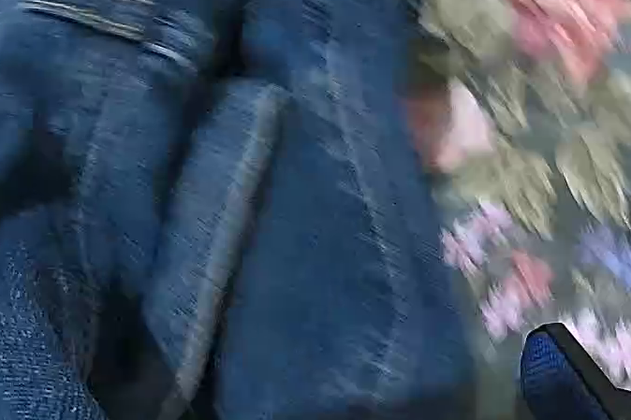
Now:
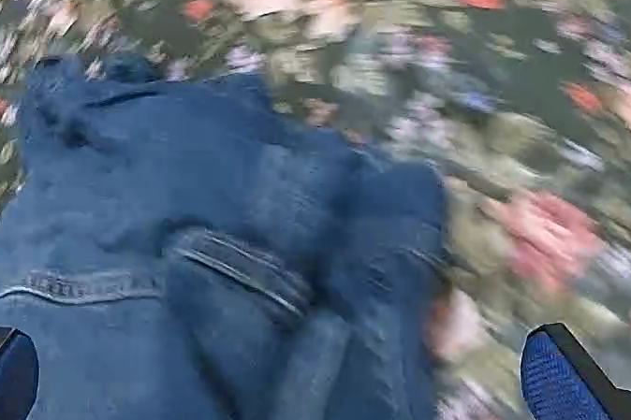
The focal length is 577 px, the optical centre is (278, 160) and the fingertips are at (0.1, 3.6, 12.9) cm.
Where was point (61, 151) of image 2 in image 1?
out of view
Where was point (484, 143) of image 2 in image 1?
out of view
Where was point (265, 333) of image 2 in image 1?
[147, 106]
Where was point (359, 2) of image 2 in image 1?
out of view
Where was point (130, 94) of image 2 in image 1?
out of view
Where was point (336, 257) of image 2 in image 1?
[262, 6]
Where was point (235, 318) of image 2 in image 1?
[97, 86]
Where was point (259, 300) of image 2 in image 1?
[131, 55]
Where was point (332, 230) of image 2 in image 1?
out of view
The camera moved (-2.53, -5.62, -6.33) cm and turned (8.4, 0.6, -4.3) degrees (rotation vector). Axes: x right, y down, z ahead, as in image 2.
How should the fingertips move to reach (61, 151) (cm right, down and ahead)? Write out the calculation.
Match in image 1: out of view, so can't triangulate
Depth by eye ≈ 29.5 cm
Right of the camera ≈ -11.7 cm
Down from the camera ≈ -0.5 cm
From the fingertips = (right, down, depth) - fingertips = (-11.7, -0.5, 29.5) - (0.1, 3.6, 12.9) = (-11.8, -4.1, 16.6) cm
Between the fingers? no
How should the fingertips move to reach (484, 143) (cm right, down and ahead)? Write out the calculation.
Match in image 1: out of view, so can't triangulate
Depth by eye ≈ 28.3 cm
Right of the camera ≈ 10.6 cm
Down from the camera ≈ -0.9 cm
From the fingertips = (right, down, depth) - fingertips = (10.6, -0.9, 28.3) - (0.1, 3.6, 12.9) = (10.5, -4.5, 15.4) cm
Between the fingers? no
